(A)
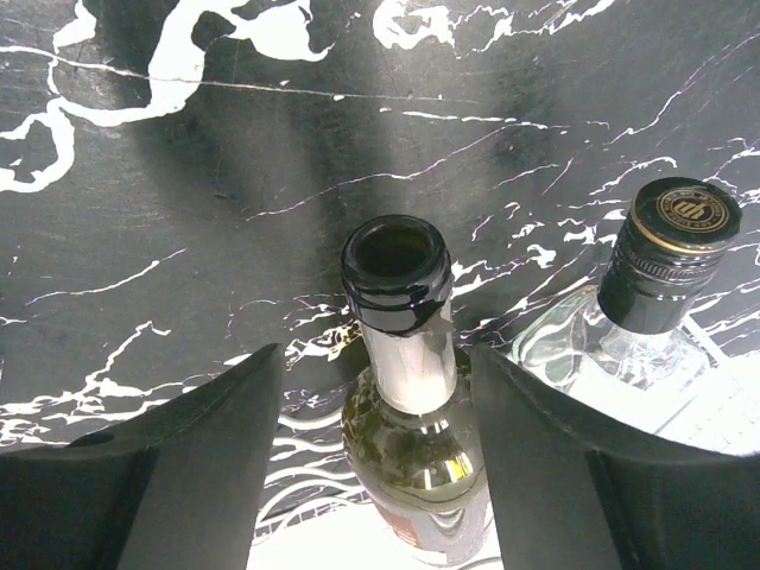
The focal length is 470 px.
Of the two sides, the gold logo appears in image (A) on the right.
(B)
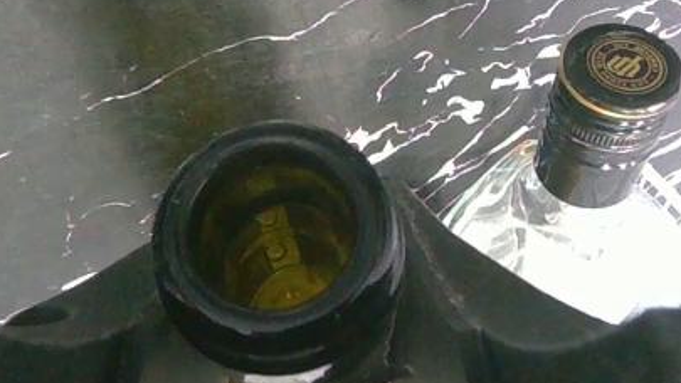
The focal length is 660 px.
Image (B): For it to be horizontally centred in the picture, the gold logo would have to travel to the left.
